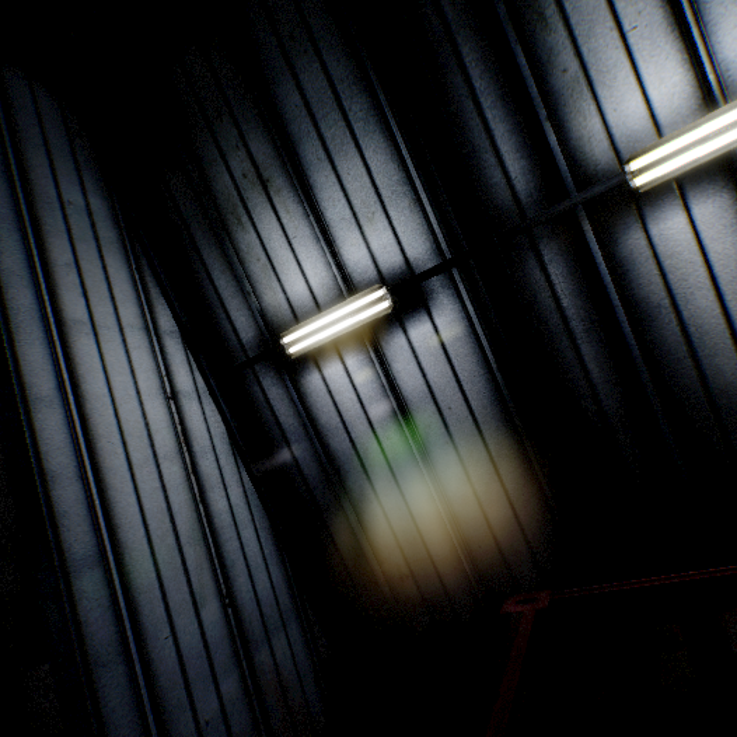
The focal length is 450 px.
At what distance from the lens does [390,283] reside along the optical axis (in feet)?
19.7

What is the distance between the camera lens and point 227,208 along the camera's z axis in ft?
21.8

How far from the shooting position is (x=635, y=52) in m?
4.69

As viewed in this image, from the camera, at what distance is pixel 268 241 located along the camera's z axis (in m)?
6.51

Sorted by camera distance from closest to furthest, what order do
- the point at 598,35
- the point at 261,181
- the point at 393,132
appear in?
the point at 598,35, the point at 393,132, the point at 261,181

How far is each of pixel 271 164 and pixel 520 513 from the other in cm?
584

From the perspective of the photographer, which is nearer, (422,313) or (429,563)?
(422,313)

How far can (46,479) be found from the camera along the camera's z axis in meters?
4.34

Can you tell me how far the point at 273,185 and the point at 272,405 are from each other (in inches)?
126

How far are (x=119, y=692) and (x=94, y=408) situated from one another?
2.88 meters

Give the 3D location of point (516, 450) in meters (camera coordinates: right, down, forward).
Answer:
(1.95, 1.08, 5.84)

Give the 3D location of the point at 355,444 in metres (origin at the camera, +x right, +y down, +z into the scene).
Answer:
(-0.19, 1.15, 6.65)

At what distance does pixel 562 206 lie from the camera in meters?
4.92

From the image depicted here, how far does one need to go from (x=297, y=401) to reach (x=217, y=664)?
3.46m

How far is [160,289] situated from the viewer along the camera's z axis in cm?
662

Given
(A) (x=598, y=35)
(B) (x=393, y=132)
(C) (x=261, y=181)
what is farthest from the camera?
(C) (x=261, y=181)

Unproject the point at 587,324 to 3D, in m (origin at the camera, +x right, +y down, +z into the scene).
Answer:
(2.58, -0.51, 5.28)

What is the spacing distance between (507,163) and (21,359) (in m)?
5.65

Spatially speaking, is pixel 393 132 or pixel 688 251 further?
pixel 393 132

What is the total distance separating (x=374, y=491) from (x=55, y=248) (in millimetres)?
5174

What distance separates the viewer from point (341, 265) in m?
6.20

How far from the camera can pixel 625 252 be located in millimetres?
5020

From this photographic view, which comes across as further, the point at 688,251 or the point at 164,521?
the point at 164,521
